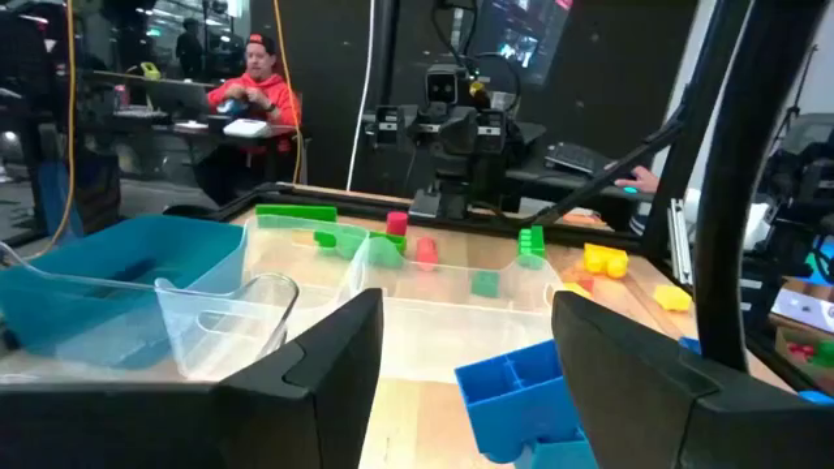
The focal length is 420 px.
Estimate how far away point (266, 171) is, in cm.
245.5
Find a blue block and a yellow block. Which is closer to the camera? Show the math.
Blue block: at (514, 388), depth ~ 25.5 cm
Yellow block: at (606, 261), depth ~ 65.3 cm
Depths: 25.5 < 65.3
Closer to the camera: blue block
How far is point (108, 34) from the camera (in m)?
2.55
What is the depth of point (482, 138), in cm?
57.7
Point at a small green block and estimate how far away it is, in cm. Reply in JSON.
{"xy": [485, 279], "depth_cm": 53.7}
